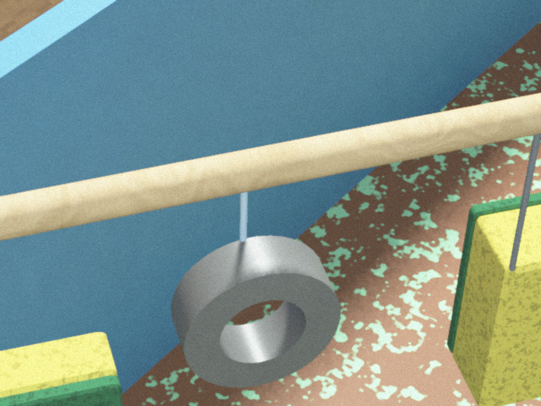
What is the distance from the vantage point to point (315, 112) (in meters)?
1.01

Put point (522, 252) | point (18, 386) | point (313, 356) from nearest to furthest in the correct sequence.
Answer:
point (18, 386)
point (313, 356)
point (522, 252)

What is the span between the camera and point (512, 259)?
0.59m

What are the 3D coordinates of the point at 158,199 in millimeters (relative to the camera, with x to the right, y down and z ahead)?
(-37, -1, 502)

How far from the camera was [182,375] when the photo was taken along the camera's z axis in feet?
3.23

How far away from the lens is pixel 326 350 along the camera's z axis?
100.2cm

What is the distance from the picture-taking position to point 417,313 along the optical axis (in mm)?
1028

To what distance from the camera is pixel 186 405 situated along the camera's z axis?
966mm

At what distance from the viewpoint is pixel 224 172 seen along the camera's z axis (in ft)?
1.66

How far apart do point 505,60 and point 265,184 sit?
0.75 meters

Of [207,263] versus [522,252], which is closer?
[207,263]

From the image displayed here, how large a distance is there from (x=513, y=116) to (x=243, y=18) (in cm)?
37.4

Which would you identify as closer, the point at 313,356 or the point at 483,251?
the point at 313,356

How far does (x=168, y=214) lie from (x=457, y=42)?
33.6 centimetres

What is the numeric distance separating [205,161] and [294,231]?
564 millimetres

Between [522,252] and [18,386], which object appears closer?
[18,386]

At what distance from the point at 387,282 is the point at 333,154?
54.2cm

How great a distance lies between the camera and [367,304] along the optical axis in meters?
1.03

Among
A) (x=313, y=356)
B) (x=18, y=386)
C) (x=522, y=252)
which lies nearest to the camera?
(x=18, y=386)

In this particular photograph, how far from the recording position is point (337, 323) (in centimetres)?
55.3

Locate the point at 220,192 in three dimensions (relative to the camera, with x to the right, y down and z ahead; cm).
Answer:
(-1.7, -0.4, 50.8)

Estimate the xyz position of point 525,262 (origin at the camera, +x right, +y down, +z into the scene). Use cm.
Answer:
(9.9, 2.3, 59.6)

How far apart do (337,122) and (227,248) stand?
0.52m
